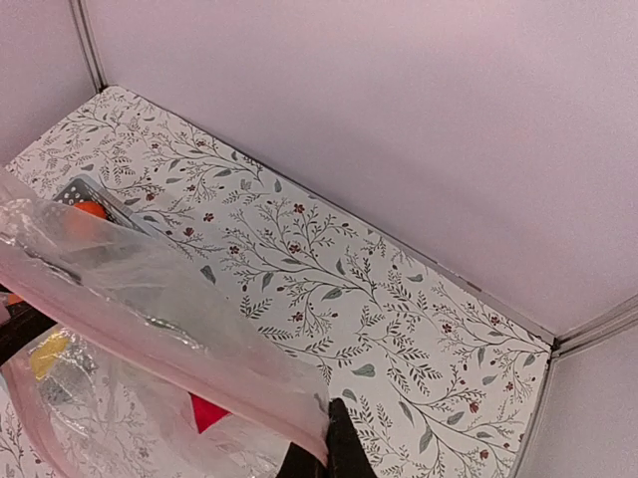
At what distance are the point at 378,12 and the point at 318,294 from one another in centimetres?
37.0

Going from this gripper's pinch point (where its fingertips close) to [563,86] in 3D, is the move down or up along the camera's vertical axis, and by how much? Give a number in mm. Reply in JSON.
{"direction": "up", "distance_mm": 200}

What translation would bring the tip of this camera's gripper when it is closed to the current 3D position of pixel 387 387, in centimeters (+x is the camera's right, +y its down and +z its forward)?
(8.8, 14.9, 32.3)

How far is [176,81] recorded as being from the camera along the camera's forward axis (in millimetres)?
562

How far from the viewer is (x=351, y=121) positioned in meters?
0.44

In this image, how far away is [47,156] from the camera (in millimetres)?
544

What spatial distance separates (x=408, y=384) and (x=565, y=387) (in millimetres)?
294

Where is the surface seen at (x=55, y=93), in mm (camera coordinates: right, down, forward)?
(-645, -349, 599)

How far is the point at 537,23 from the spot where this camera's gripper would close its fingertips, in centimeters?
34.4

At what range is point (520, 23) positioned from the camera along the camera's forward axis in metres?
0.23

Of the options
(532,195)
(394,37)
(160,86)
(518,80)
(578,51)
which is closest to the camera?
(578,51)

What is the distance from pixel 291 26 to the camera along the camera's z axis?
370 mm

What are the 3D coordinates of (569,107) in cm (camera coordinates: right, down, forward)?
(25.1, -13.1, 26.1)

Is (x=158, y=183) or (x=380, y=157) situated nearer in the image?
(x=380, y=157)

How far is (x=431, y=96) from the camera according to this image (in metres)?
0.35

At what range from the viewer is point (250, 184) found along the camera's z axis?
56.3 centimetres

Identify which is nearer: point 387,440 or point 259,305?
point 387,440

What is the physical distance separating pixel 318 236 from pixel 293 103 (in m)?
0.21

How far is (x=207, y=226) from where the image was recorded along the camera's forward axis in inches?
20.10

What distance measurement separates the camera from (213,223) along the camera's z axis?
0.51 meters

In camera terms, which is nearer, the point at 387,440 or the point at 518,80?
the point at 518,80

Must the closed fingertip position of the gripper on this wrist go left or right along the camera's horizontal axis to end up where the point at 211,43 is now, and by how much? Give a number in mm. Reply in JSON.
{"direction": "left", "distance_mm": 171}

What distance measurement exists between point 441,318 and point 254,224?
0.32 meters

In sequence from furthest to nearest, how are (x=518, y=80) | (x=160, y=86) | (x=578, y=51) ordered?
(x=160, y=86), (x=518, y=80), (x=578, y=51)

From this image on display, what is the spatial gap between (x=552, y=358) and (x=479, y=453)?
0.750 ft

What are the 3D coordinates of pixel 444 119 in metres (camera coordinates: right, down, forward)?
(0.143, -0.136, 0.360)

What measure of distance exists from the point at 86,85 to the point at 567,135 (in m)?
0.99
